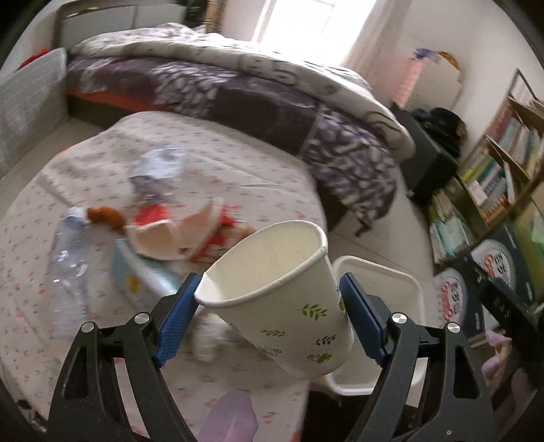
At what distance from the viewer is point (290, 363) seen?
9.7 cm

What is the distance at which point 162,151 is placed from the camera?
26.5 cm

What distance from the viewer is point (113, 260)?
184 mm

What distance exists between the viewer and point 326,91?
508 millimetres

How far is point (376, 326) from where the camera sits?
0.07 m

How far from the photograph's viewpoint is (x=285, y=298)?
0.07 meters

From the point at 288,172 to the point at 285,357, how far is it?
14.33 inches

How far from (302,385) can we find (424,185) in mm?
1257

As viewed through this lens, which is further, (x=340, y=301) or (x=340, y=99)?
(x=340, y=99)

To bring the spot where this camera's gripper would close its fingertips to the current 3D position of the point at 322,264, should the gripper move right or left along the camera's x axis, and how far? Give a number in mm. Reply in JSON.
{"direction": "right", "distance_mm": 20}

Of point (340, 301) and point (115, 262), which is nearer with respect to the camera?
point (340, 301)

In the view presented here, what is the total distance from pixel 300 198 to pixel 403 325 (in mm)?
325

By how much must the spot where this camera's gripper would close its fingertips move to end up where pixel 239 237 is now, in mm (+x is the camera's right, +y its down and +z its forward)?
(-35, -19, 98)

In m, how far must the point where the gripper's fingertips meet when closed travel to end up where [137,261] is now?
0.14

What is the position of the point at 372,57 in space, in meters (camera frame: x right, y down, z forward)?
(1.069, -1.759, 1.516)

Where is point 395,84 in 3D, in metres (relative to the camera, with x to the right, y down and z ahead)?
(1.362, -1.531, 1.643)

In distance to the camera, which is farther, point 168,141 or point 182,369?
point 168,141

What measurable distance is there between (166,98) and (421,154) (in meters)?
1.37

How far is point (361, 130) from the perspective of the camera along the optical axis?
49.5 cm

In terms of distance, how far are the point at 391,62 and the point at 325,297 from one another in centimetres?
257.2

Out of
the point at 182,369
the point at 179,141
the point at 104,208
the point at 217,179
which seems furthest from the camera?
the point at 179,141

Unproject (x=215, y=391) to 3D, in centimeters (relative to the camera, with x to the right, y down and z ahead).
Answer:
(-6.0, 18.1, 16.5)

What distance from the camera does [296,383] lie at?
0.19 m

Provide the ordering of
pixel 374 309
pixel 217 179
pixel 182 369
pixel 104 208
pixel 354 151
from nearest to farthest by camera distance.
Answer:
pixel 374 309 → pixel 182 369 → pixel 104 208 → pixel 217 179 → pixel 354 151

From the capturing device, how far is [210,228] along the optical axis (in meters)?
0.20

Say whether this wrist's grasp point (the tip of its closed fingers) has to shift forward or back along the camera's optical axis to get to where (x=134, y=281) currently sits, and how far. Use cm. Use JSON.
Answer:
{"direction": "forward", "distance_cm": 4.6}

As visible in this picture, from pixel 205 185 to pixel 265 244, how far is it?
0.25m
